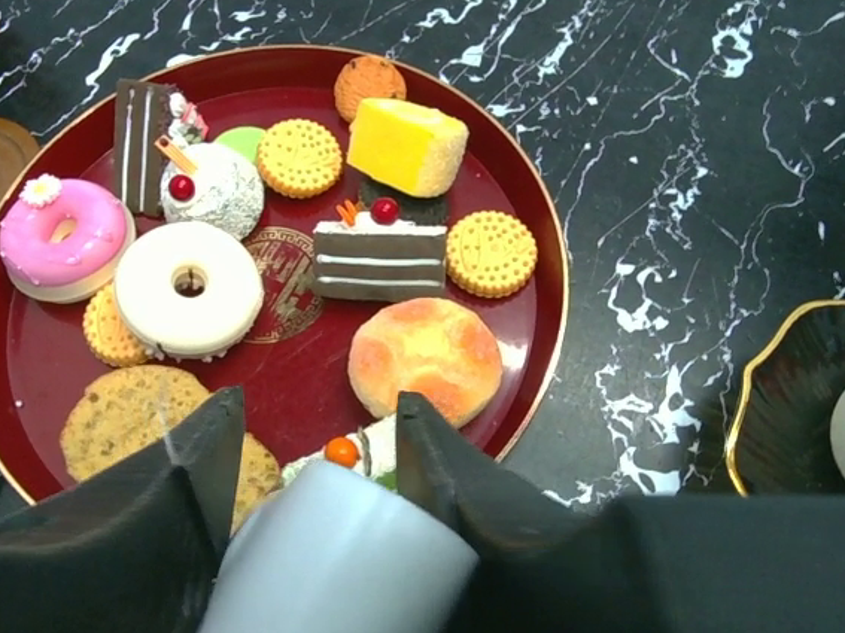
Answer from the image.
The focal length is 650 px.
Which is nearer in depth, the red tray or the yellow cake?
The yellow cake
Verify: width of the yellow cake > 0.08 m?
No
Taking depth into account, what's the distance between the red tray at x=255, y=85 and the yellow cake at x=409, y=137, in meters? A rough figure will do.
Approx. 0.13 m
Along whichever side is longest, how long is the yellow cake, in meters? A rough figure will do.
Approx. 0.06 m
